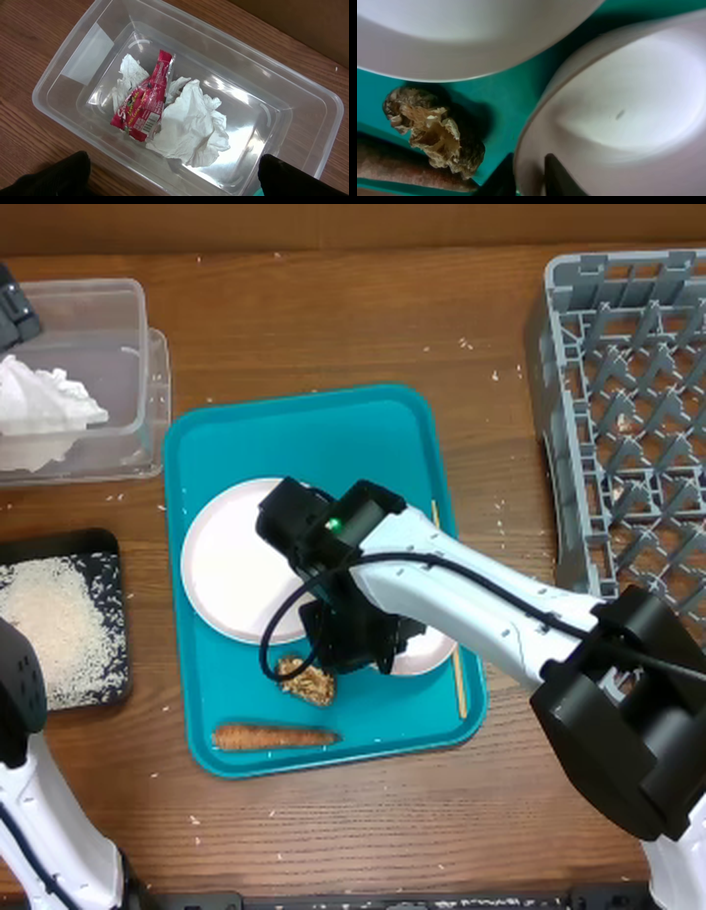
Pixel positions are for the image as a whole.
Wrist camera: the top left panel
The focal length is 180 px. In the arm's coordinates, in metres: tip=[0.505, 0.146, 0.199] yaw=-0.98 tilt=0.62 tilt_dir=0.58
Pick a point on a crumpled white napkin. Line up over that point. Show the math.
Crumpled white napkin: at (190, 125)
Spot straight below the gripper: (172, 140)
Offset right in the picture ≈ 0.027 m
Offset up in the picture ≈ 0.022 m
Picture right, in the arm's axes = (cos(yaw), sin(yaw)) = (cos(-0.98), sin(-0.98)) = (0.557, -0.830)
Picture up, in the arm's axes = (-sin(yaw), cos(yaw)) = (0.830, 0.557)
Move = offset right × picture right + offset up × picture up = 0.027 × (0.557, -0.830) + 0.022 × (0.830, 0.557) = (0.033, -0.010) m
New position = tip + move = (0.505, 0.146) + (0.033, -0.010) = (0.538, 0.136) m
Distance to move = √(0.033² + (-0.010)²) = 0.034 m
Lined up to begin with (within 0.02 m)? 0.034 ≥ 0.02, so no
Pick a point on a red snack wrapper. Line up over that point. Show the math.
Red snack wrapper: at (142, 101)
Spot straight below the gripper: (172, 140)
Offset right in the picture ≈ -0.045 m
Offset up in the picture ≈ 0.058 m
Picture right, in the arm's axes = (cos(yaw), sin(yaw)) = (cos(-0.98), sin(-0.98)) = (0.557, -0.830)
Picture up, in the arm's axes = (-sin(yaw), cos(yaw)) = (0.830, 0.557)
Move = offset right × picture right + offset up × picture up = -0.045 × (0.557, -0.830) + 0.058 × (0.830, 0.557) = (0.023, 0.070) m
New position = tip + move = (0.505, 0.146) + (0.023, 0.070) = (0.528, 0.216) m
Distance to move = √(0.023² + 0.070²) = 0.074 m
Lined up to begin with (within 0.02 m)? 0.074 ≥ 0.02, so no
